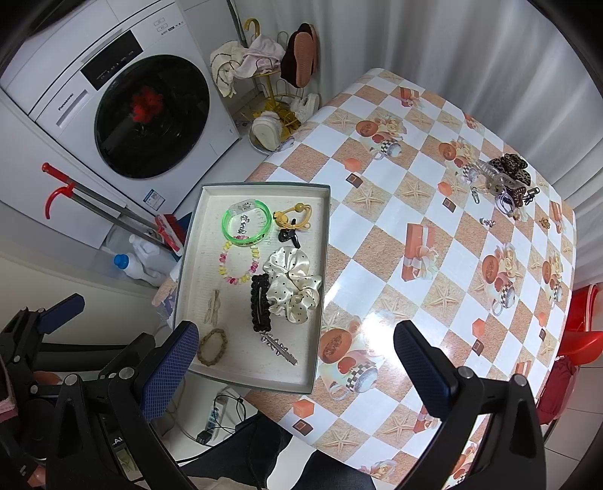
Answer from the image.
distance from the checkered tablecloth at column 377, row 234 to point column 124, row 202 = 937 millimetres
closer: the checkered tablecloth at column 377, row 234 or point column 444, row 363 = Point column 444, row 363
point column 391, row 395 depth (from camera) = 271 millimetres
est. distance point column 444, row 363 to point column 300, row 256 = 248 millimetres
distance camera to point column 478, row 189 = 334 millimetres
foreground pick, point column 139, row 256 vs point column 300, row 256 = Point column 300, row 256
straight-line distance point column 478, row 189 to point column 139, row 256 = 1111 millimetres
